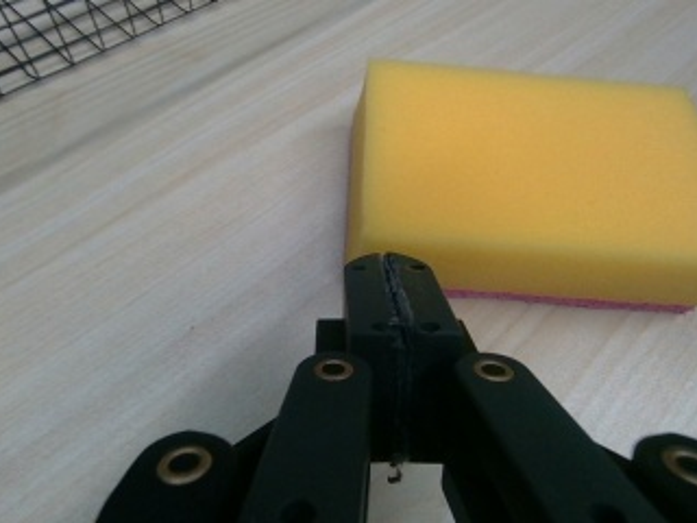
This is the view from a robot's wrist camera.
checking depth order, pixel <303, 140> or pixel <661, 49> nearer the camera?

Pixel <303, 140>

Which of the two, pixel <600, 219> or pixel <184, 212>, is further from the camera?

Pixel <184, 212>

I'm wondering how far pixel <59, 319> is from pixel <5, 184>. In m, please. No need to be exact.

0.05m

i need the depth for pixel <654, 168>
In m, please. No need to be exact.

0.14m

